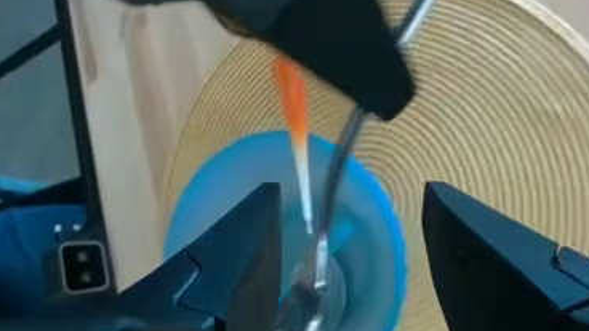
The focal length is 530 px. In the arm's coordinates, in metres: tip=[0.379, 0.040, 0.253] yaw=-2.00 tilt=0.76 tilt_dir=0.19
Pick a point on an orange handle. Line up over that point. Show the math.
Orange handle: at (290, 125)
Where the gripper would land: (525, 236)
Error right in the image ≈ -0.117 m
Error up in the image ≈ 0.065 m
Image right, in the arm's axes = (cos(yaw), sin(yaw)) = (cos(-2.00), sin(-2.00)) = (-0.416, -0.909)
Image up, in the arm's axes = (-sin(yaw), cos(yaw)) = (0.909, -0.416)
Move = error right · image right + error up · image up = -0.117 · (-0.416, -0.909) + 0.065 · (0.909, -0.416) = (0.108, 0.079) m
Goal = tip + move = (0.379, 0.040) + (0.108, 0.079) = (0.487, 0.119) m
Length of the move = √(0.108² + 0.079²) = 0.134 m
Lined up before moving (within 0.02 m)? 0.134 ≥ 0.02, so no
